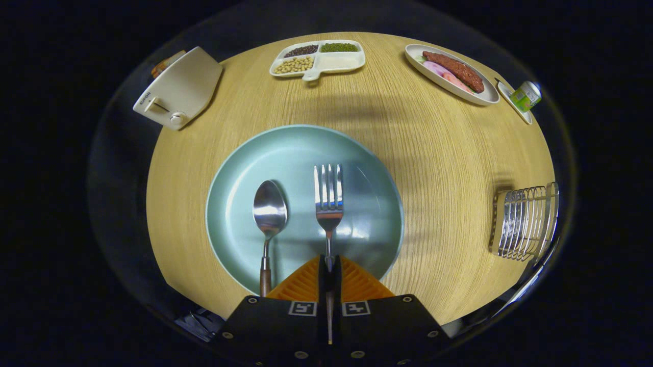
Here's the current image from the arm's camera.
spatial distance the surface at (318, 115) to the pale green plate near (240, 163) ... 11 cm
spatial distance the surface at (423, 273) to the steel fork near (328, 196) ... 15 cm
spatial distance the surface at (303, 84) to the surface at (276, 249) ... 26 cm
